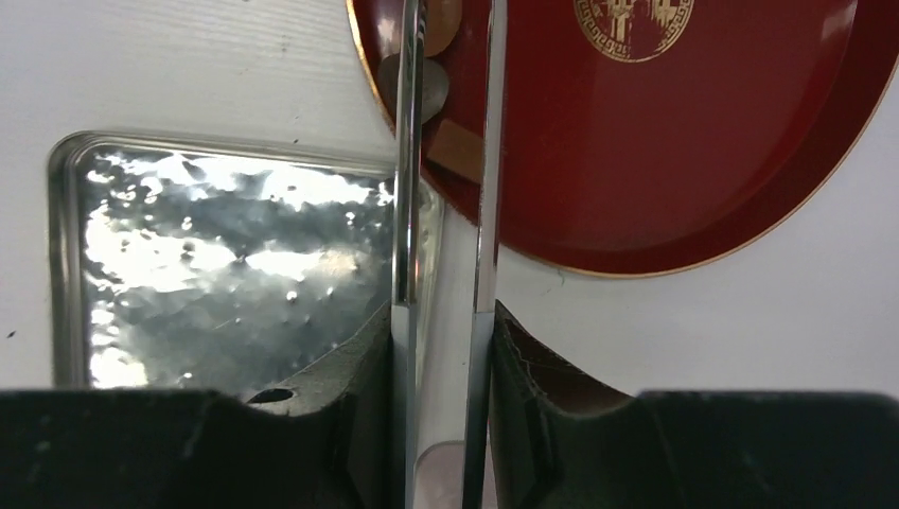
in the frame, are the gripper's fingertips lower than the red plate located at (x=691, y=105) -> yes
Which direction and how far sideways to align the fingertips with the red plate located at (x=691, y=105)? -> 14.1 cm right
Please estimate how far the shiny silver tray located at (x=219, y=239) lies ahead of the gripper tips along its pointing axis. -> 7.2 cm
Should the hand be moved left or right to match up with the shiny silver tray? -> left
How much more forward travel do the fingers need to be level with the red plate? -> 15.0 cm
